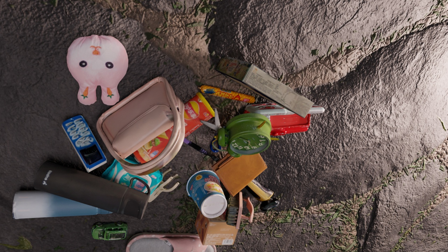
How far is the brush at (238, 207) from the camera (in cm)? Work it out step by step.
Edge pixels: (238, 192), (238, 228)
Real size across the view: about 10.1 cm
Size in the image = 228 - 192 = 36 px
Focal length: about 320 px
Depth = focal length * real size / size in the image = 320 * 10.1 / 36 = 89.8 cm
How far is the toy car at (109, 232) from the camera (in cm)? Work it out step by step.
Edge pixels: (91, 231), (127, 229)
Real size across the view: about 9.5 cm
Size in the image = sqrt((127 - 91)^2 + (231 - 229)^2) = 36 px
Depth = focal length * real size / size in the image = 320 * 9.5 / 36 = 84.4 cm
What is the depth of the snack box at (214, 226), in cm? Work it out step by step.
Edge pixels: (196, 229), (238, 229)
Real size across the view: about 11.8 cm
Size in the image = 238 - 196 = 42 px
Depth = focal length * real size / size in the image = 320 * 11.8 / 42 = 89.9 cm
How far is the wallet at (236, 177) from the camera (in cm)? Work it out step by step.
Edge pixels: (223, 185), (259, 154)
Real size across the view: about 13.1 cm
Size in the image = sqrt((259 - 223)^2 + (185 - 154)^2) = 48 px
Depth = focal length * real size / size in the image = 320 * 13.1 / 48 = 87.3 cm
